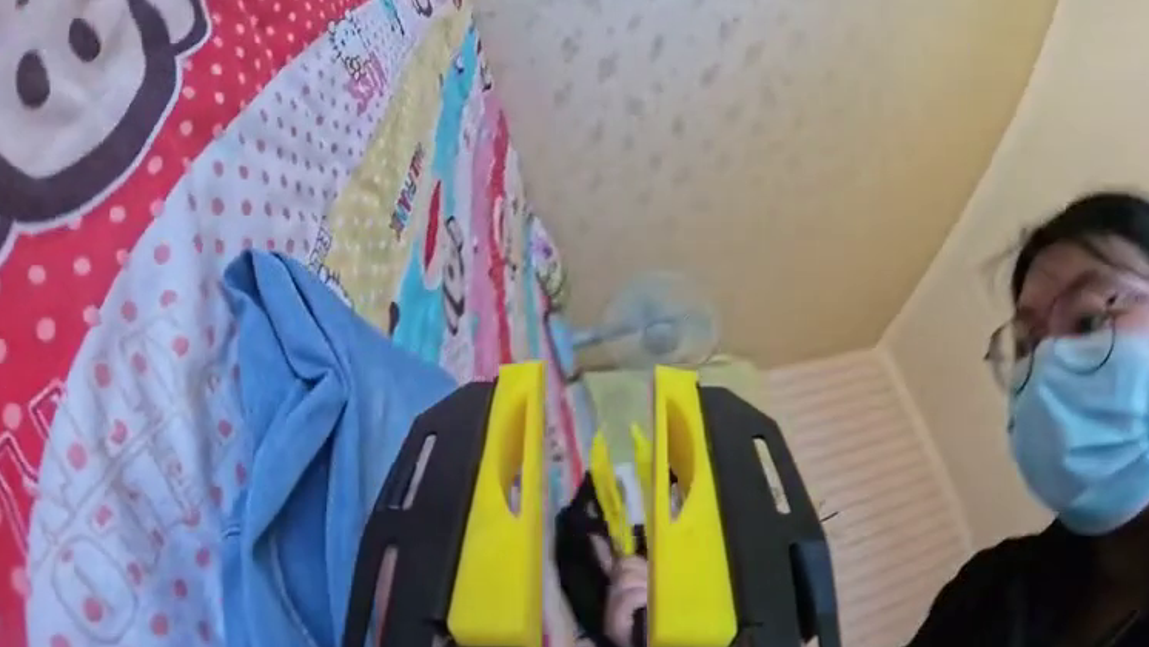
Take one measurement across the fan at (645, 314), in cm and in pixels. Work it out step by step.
Real size ≈ 33.6 cm
Opposite edges: (645, 274), (645, 368)
Apparent size = 368 - 274 = 94 px
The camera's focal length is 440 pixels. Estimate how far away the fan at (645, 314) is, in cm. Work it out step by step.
Depth = focal length * real size / apparent size = 440 * 33.6 / 94 = 157.3 cm
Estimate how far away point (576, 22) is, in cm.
99.0
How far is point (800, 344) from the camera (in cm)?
269.4
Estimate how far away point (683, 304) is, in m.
1.521
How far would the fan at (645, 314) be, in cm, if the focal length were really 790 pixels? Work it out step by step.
Depth = focal length * real size / apparent size = 790 * 33.6 / 94 = 282.4 cm
